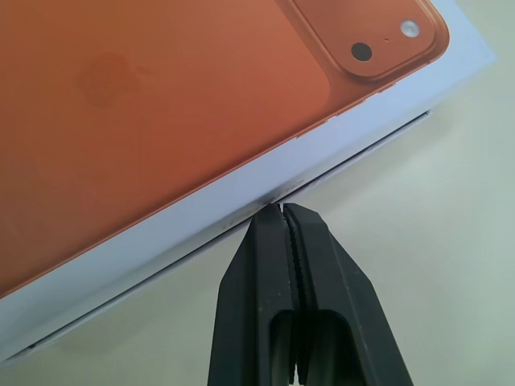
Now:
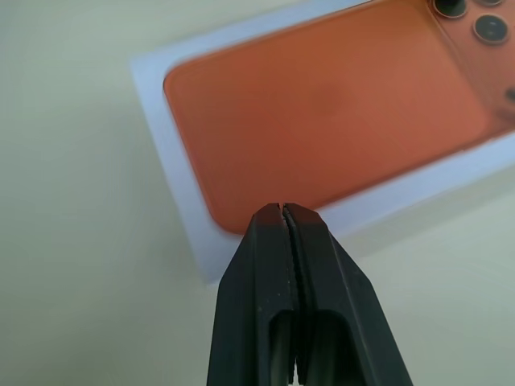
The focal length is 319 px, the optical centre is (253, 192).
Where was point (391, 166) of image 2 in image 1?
[206, 165]
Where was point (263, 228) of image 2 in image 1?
on the gripper
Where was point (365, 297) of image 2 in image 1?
on the gripper
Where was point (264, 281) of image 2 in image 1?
on the gripper
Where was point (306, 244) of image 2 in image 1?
on the gripper
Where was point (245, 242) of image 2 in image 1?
on the gripper
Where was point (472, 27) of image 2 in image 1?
out of view
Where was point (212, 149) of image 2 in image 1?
out of view
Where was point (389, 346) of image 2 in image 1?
on the gripper
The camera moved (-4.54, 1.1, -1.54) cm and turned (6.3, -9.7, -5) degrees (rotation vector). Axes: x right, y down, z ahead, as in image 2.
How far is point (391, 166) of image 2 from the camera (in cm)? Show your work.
Same point in image 1: (206, 165)
Lens distortion: small
Without the rotation = (206, 165) rotated by (-6.3, 9.7, 5) degrees = (261, 199)
Parallax in x = 261 - 391 = -130 px
Pixels from centre = 261 - 253 = 8 px
Depth = (focal length * move right - pixels from centre * move ahead) / parallax = (319 * (-4.54) - 8 * (-1.54)) / (-130) = (-1448.26 - (-12.32)) / (-130) = -1435.94 / (-130) = 11.0 cm
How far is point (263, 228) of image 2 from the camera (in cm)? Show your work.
Same point in image 1: it moves with the camera, so can't triangulate
Estimated depth ≈ 7.4 cm
